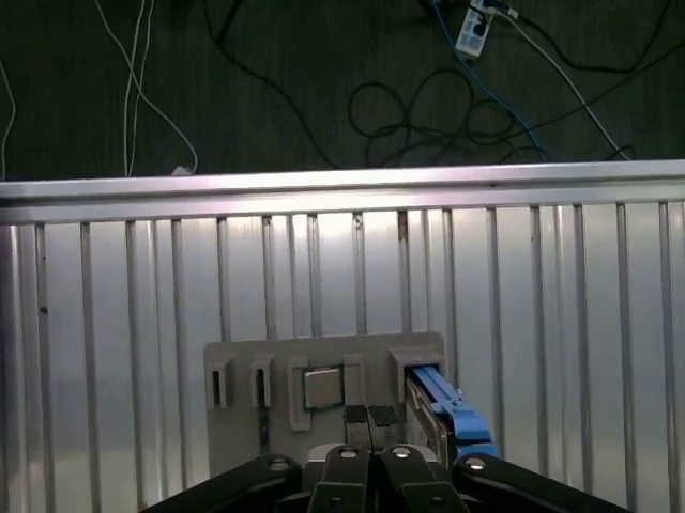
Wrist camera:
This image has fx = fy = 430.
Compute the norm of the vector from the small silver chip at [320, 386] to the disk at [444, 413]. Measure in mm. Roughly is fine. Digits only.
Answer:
142
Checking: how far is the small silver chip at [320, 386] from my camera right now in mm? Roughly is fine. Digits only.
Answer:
357
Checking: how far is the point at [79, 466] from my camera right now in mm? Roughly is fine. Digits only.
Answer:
369
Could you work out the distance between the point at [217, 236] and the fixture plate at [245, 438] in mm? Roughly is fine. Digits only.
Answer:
177
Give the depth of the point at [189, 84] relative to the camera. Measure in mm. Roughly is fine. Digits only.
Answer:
1207
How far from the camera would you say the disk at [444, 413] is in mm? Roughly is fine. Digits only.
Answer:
239
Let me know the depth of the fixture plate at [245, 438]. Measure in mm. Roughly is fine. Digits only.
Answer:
364
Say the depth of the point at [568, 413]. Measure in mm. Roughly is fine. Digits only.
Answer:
382
